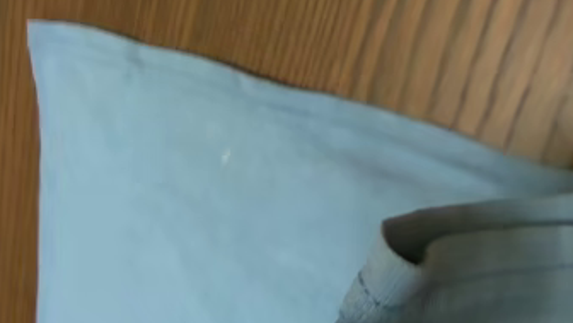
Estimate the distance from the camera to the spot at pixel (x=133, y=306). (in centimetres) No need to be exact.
30 cm
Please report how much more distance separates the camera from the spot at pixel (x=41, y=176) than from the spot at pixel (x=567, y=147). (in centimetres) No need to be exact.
18 cm
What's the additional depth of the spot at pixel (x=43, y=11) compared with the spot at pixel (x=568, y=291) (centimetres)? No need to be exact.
16 cm
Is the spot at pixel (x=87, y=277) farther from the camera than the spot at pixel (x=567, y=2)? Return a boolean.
True
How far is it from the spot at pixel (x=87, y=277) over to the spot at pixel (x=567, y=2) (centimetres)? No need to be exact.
28 cm
